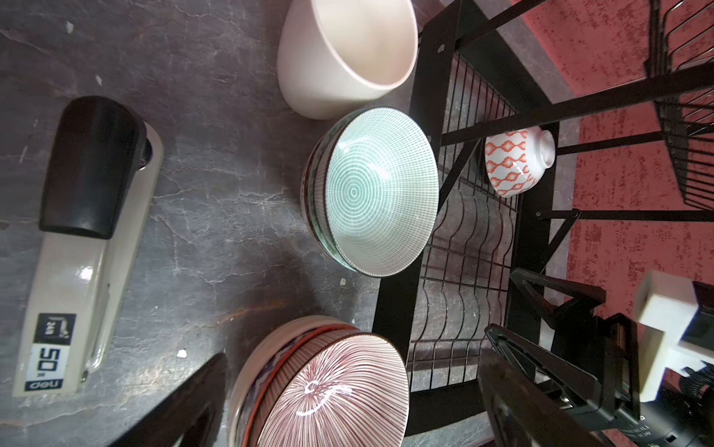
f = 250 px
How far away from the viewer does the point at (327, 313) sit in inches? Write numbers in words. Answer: Ten inches
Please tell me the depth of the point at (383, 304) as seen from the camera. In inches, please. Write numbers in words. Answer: Ten inches
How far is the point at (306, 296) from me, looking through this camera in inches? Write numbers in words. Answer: Ten inches
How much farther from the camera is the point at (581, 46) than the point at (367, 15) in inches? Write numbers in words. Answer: Fourteen inches
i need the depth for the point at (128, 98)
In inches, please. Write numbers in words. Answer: Seven inches
